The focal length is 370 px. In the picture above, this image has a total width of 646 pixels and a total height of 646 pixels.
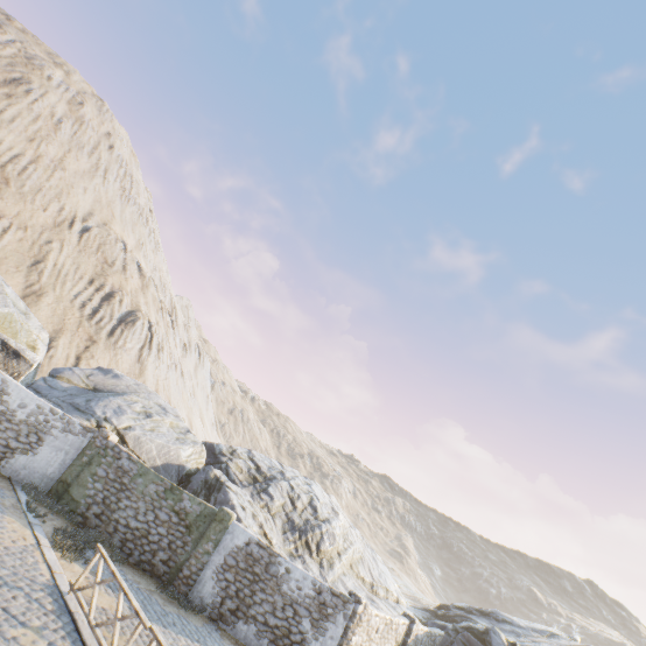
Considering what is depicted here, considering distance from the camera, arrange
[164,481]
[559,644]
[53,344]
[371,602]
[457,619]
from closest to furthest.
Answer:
1. [164,481]
2. [371,602]
3. [559,644]
4. [457,619]
5. [53,344]

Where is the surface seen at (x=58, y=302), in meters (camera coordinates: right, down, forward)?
(-27.13, -2.00, 38.48)

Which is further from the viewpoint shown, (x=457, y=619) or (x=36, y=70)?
(x=36, y=70)

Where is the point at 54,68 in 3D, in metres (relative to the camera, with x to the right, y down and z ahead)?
(-44.65, -42.14, 63.55)

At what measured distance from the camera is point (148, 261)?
7127 centimetres

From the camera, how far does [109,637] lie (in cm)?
896

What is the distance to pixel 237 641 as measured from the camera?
1268cm

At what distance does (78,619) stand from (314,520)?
15933 mm

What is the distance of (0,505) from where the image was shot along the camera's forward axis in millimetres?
12124

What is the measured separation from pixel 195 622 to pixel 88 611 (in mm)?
4712

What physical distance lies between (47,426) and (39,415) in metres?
0.57

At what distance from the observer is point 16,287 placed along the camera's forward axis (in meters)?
35.1

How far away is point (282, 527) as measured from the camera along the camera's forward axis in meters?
20.5

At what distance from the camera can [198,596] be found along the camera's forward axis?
527 inches

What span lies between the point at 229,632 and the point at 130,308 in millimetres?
43436

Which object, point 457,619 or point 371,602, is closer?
point 371,602

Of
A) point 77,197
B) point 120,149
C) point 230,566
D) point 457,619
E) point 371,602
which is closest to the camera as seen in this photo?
point 230,566

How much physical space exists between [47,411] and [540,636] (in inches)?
1245

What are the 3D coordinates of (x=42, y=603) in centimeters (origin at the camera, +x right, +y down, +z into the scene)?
(-673, 674, 874)

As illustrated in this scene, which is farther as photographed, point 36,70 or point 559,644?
point 36,70

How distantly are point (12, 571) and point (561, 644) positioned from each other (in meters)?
29.1

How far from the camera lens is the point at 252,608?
523 inches

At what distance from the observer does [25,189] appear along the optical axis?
4399cm
